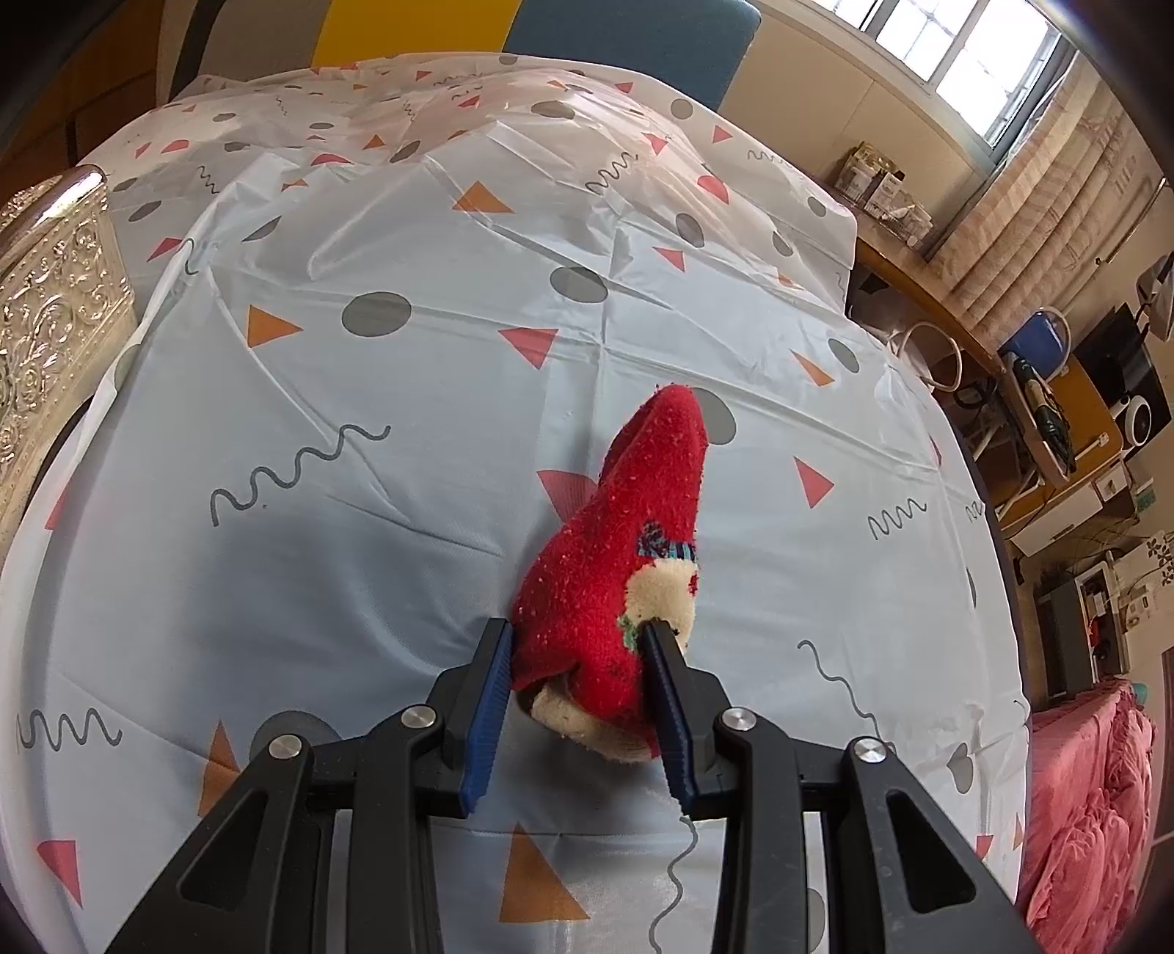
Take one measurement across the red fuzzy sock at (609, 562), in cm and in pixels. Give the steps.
Physical size ≈ 4.2 cm
Edge pixels: (545, 545), (697, 586)
Apparent size = √((697 − 545)² + (586 − 545)²) = 157 px
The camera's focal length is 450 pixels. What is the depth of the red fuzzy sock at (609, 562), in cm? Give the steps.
Depth = focal length × physical size ÷ apparent size = 450 × 4.2 ÷ 157 = 12.0 cm
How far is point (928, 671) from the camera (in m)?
0.162
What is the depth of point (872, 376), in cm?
26.8
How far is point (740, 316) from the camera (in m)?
0.242
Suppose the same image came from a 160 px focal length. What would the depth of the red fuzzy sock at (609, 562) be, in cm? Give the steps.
Depth = focal length × physical size ÷ apparent size = 160 × 4.2 ÷ 157 = 4.3 cm
